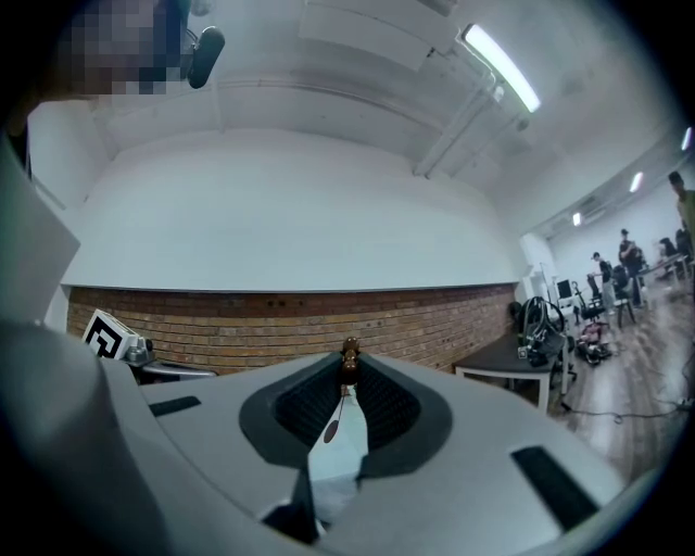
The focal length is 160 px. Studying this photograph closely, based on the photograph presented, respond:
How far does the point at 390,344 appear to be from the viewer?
1.087 m

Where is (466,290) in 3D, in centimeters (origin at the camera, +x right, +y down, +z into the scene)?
(124.1, 15.9, 149.2)

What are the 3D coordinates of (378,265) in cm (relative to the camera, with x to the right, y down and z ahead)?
(20.8, -6.7, 109.6)

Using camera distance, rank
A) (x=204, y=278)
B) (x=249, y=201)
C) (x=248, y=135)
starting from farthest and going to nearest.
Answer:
(x=248, y=135) > (x=249, y=201) > (x=204, y=278)

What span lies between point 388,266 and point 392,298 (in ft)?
0.847

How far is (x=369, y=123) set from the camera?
134.6 centimetres

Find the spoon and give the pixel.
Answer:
[331,430]

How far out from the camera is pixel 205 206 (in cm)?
86.8

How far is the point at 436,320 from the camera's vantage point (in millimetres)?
1261

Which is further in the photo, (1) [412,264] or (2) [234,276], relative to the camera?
(1) [412,264]

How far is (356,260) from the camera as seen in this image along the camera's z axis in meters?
1.062

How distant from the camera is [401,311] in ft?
3.921

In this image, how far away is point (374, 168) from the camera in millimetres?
1455

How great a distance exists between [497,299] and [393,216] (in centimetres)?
177.1

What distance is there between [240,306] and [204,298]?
0.255 meters

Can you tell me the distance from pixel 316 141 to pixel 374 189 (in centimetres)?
80.6

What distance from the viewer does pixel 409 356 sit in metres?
1.096

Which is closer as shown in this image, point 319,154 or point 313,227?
point 313,227
